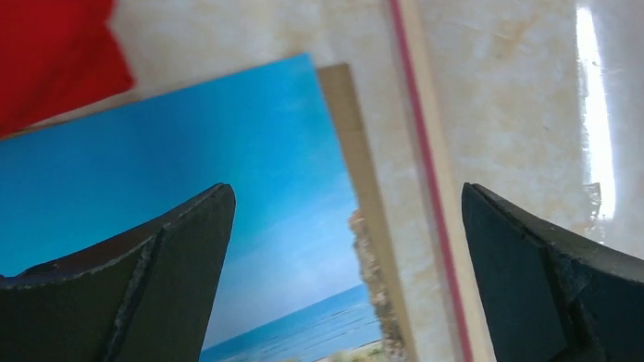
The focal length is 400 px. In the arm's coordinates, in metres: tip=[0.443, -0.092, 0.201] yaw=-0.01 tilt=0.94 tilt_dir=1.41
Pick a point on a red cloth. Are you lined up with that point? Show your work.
Red cloth: pixel (22, 19)
Spot straight below the gripper: (301, 175)
Error right in the image ≈ -0.163 m
Error up in the image ≈ 0.088 m
Image right, in the arm's axes = (cos(yaw), sin(yaw)) = (cos(-0.01), sin(-0.01)) = (1.000, -0.010)
Image up, in the arm's axes = (-sin(yaw), cos(yaw)) = (0.010, 1.000)
Move = error right * image right + error up * image up = -0.163 * (1.000, -0.010) + 0.088 * (0.010, 1.000) = (-0.162, 0.090) m
Goal = tip + move = (0.443, -0.092) + (-0.162, 0.090) = (0.281, -0.002) m
Length of the move = sqrt((-0.162)^2 + 0.090^2) = 0.185 m
Lined up (within 0.02 m)? 0.185 >= 0.02, so no
